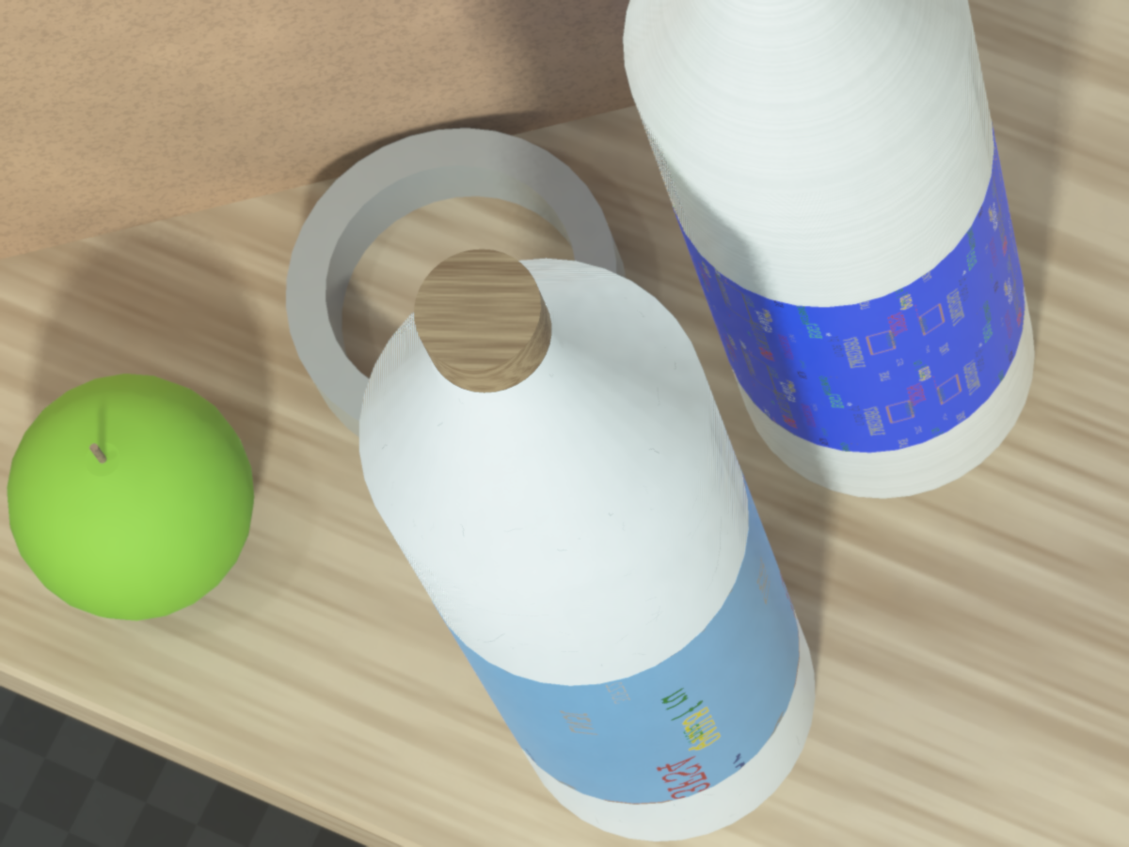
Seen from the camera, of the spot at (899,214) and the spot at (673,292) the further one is the spot at (673,292).
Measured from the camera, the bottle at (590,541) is 117 centimetres away.
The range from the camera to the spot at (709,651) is 127 centimetres.
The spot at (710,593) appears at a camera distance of 124 centimetres.
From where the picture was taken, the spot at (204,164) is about 146 centimetres away.
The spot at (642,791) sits 135 centimetres from the camera.
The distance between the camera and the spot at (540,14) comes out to 141 centimetres.
